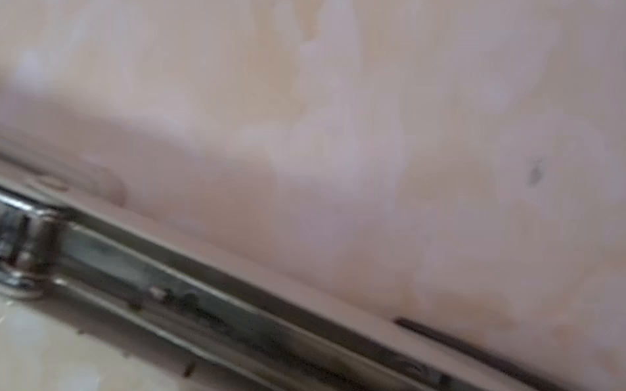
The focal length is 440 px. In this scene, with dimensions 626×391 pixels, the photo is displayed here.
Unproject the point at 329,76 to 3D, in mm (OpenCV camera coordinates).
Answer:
(3, -27, 110)

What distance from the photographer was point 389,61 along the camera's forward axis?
0.11 m

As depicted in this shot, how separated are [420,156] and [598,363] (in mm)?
59

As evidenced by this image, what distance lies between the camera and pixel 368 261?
0.11 meters

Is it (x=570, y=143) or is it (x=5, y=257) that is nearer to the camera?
(x=5, y=257)

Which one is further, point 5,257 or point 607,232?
point 607,232

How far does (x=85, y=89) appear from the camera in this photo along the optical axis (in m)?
0.11

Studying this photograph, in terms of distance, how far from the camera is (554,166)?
112 millimetres

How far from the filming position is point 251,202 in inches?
4.28

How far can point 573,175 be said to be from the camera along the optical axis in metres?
0.11

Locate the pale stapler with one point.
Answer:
(298,367)

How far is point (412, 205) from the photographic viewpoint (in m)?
0.11

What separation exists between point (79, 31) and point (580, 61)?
121mm

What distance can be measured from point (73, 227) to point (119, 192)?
0.02m

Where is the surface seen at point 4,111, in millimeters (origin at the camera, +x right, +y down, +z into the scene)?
(-82, -21, 107)

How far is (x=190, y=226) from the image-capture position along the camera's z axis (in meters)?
0.11

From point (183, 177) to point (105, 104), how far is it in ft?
0.09
